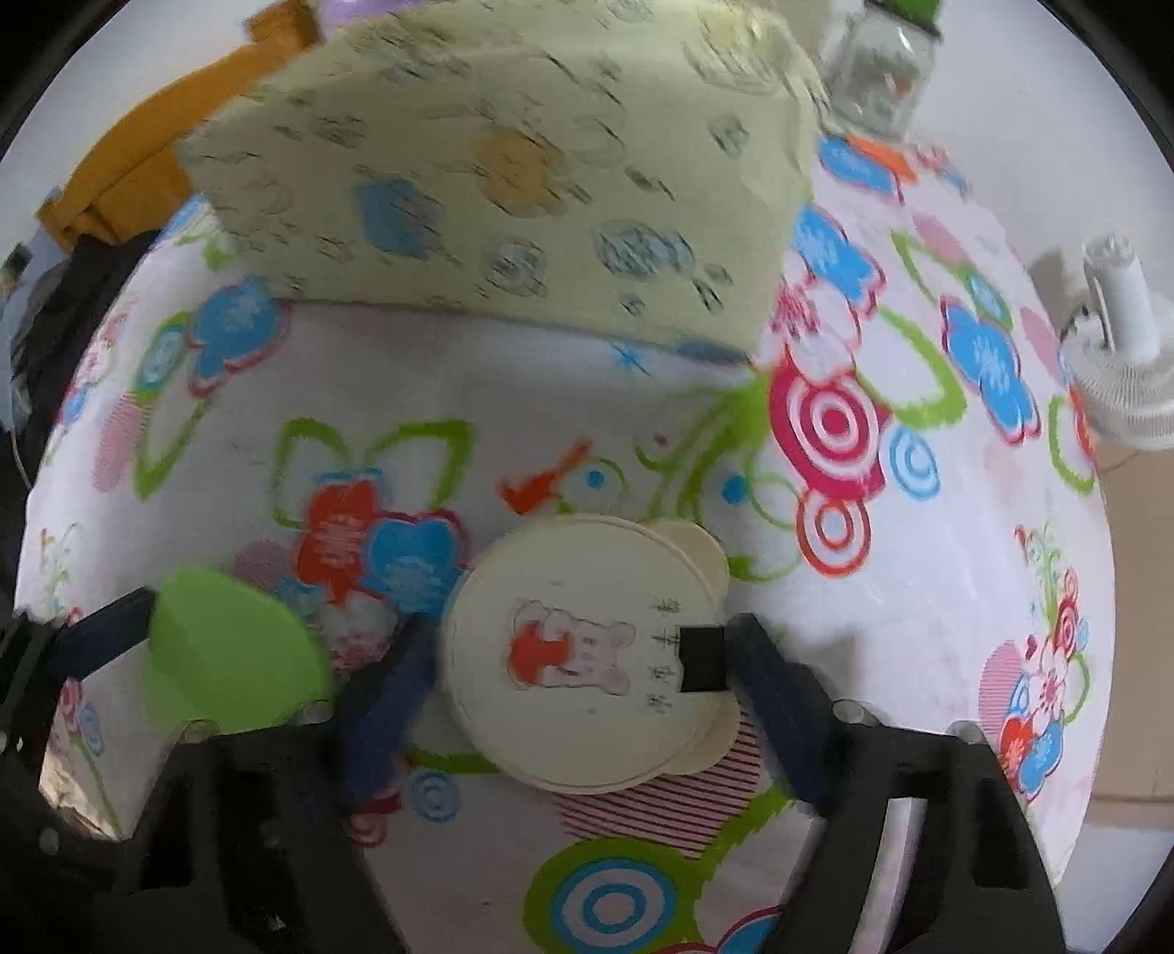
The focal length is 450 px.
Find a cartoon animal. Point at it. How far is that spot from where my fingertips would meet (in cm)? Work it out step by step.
Where the fingertips would meet: pixel (587, 627), depth ≈ 12.9 cm
Cartoon animal: pixel (556, 647), depth ≈ 11.0 cm
Ahead = object depth - fingertip depth = 11.0 - 12.9 = -1.9 cm
Right of the fingertips ≈ -0.8 cm
Down from the fingertips ≈ 0.0 cm
Straight-line distance = sqrt(ahead^2 + right^2 + down^2) = sqrt((-1.9)^2 + (-0.8)^2 + 0.0^2) = 2.1 cm
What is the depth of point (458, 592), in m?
0.115
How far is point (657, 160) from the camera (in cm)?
7.3
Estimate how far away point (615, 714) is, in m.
0.104
